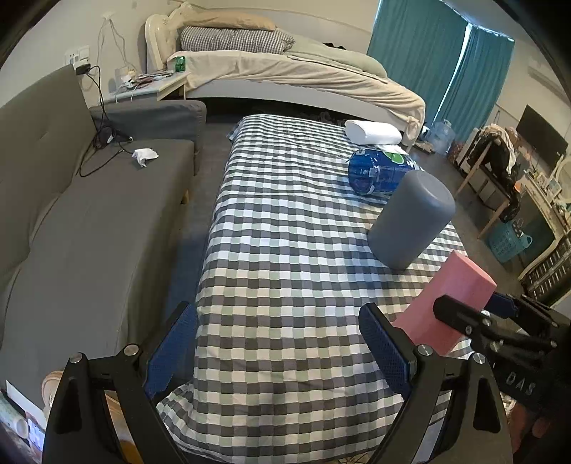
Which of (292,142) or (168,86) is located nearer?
(292,142)

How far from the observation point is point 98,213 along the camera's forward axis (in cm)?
45.4

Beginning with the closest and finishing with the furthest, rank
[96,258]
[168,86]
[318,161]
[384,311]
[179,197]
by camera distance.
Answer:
[384,311], [318,161], [96,258], [179,197], [168,86]

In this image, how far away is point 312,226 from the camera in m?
0.251

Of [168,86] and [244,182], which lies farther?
[168,86]

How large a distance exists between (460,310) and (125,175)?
80.3 centimetres

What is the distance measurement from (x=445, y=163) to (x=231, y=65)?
250.8cm

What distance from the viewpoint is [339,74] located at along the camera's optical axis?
1121 millimetres

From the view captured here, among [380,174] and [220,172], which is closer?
[380,174]

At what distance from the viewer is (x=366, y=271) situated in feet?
0.734

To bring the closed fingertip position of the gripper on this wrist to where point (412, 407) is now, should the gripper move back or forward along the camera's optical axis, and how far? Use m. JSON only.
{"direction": "back", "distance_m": 0.090}

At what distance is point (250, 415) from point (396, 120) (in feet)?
6.147

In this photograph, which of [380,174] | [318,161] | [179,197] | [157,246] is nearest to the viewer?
[380,174]

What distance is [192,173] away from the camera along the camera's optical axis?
81.6 centimetres

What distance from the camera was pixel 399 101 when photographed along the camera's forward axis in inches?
47.28

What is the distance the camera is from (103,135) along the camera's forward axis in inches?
24.46

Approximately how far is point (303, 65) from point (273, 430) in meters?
1.655

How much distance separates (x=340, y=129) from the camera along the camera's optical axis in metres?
0.457

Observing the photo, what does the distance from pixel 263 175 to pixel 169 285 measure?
555 millimetres

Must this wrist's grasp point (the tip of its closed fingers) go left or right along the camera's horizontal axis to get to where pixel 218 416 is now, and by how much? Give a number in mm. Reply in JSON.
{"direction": "left", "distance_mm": 44}

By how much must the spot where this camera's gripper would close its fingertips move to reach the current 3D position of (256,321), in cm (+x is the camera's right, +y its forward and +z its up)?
(-1.8, 4.4, -2.9)

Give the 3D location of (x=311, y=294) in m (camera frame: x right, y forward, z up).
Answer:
(0.031, 0.198, -0.046)

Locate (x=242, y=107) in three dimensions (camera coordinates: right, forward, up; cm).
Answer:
(-29.7, 156.2, 114.1)

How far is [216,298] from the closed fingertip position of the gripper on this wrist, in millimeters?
74

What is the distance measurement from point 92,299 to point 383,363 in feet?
1.667

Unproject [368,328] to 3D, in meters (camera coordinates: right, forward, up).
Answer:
(0.046, 0.099, -0.043)

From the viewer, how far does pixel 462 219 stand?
1.265 m
